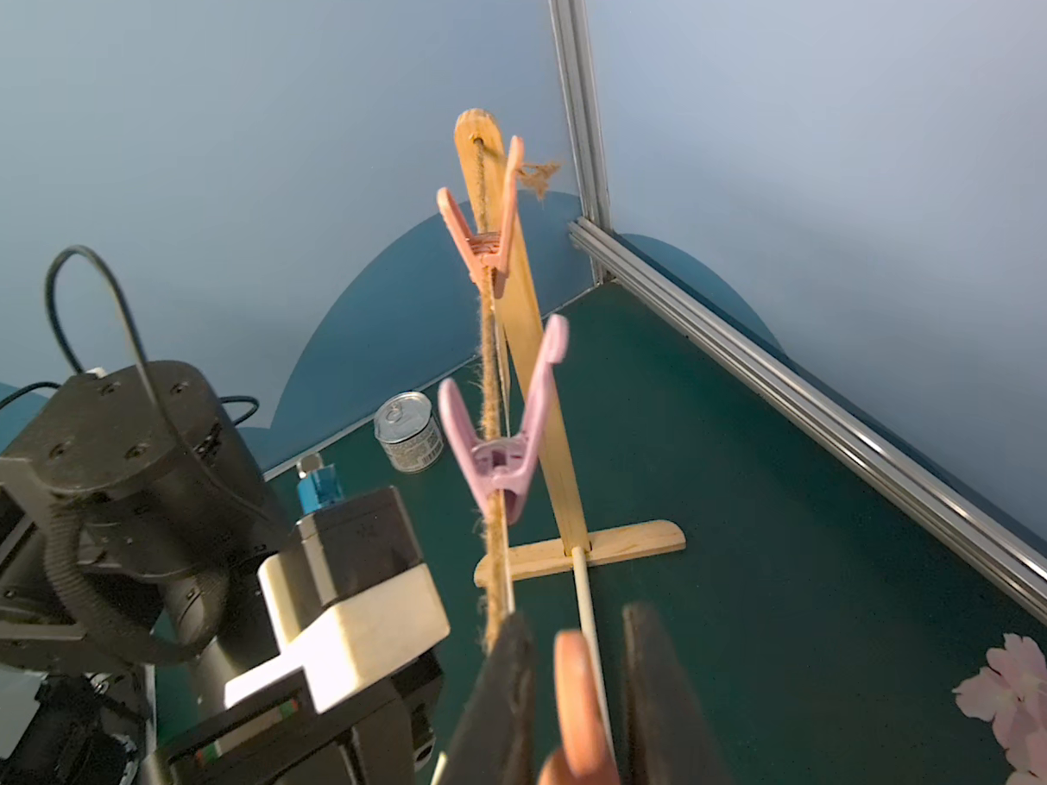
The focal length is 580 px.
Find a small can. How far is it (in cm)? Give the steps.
Pixel: (405, 424)
Edge pixels: (395, 396), (421, 471)
Size in pixels = √((421 - 395)² + (471 - 396)²) = 79 px
Physical size ≈ 9.5 cm
Depth = focal length × physical size / size in pixels = 580 × 9.5 / 79 = 69.7 cm
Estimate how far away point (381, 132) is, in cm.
68.1
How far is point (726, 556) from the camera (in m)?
0.590
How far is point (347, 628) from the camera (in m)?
0.157
